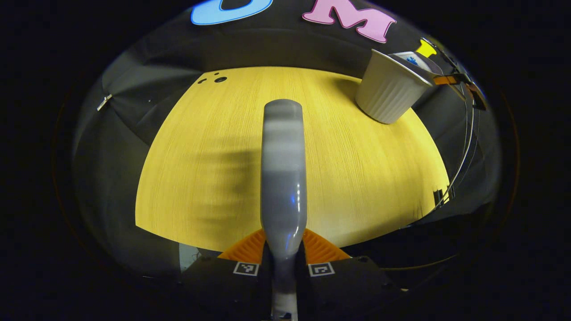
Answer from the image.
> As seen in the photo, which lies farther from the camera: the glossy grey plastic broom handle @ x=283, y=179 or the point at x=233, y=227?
The point at x=233, y=227 is more distant.
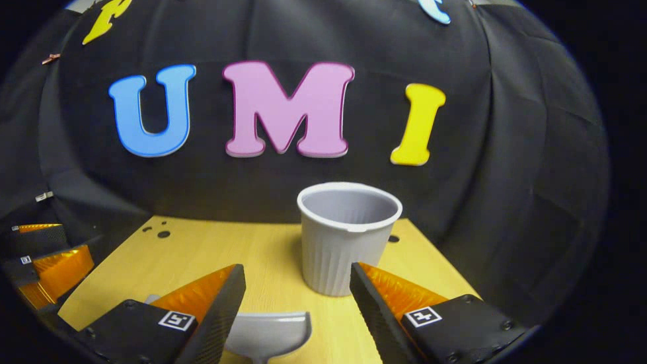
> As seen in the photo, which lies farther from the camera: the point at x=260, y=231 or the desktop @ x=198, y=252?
The point at x=260, y=231 is more distant.
